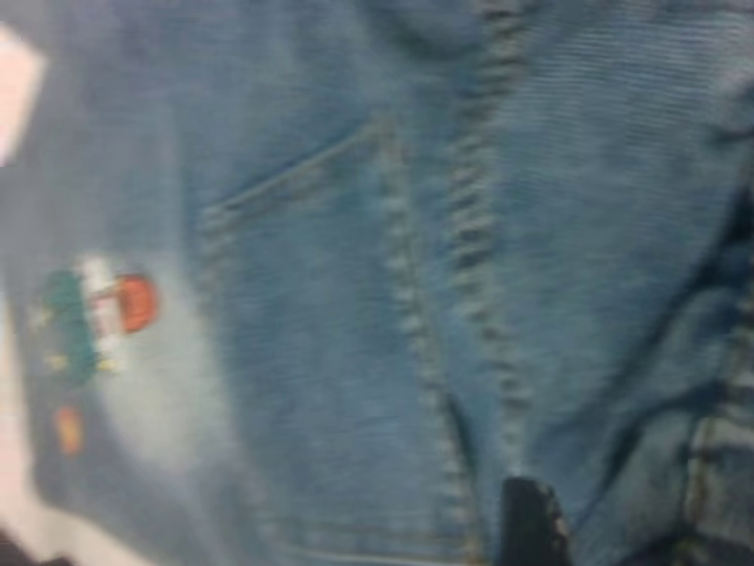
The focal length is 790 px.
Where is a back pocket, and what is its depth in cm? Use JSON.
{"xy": [345, 429], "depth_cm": 23.4}
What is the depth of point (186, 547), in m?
0.336
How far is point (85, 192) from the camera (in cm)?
36.0
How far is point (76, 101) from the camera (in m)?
0.351
